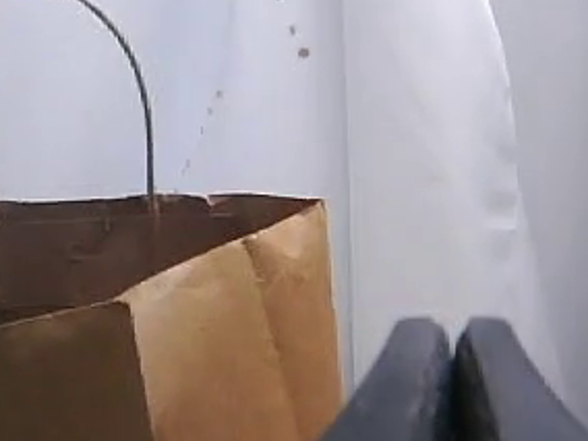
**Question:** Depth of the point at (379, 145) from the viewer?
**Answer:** Roughly 783 mm.

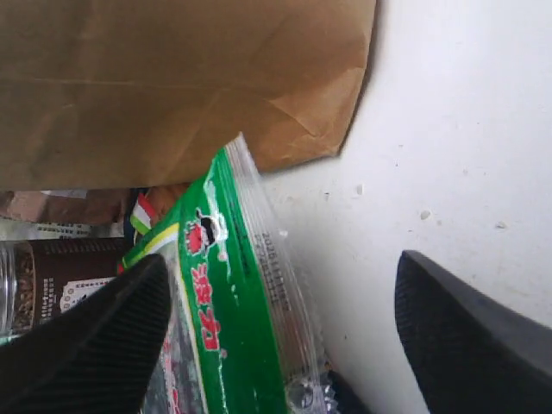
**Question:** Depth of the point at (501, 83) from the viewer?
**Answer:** Roughly 162 mm.

